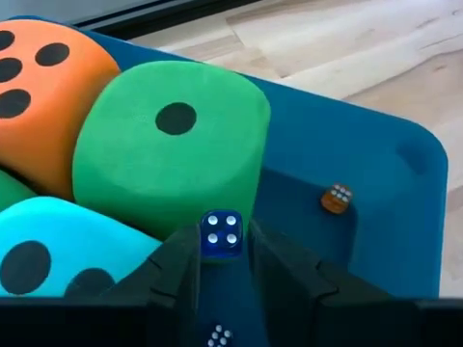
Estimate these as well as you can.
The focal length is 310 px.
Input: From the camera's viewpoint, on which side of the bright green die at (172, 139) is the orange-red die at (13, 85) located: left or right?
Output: left
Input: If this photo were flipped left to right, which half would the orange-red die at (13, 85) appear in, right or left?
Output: right
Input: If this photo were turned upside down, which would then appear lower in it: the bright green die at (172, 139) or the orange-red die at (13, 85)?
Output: the orange-red die
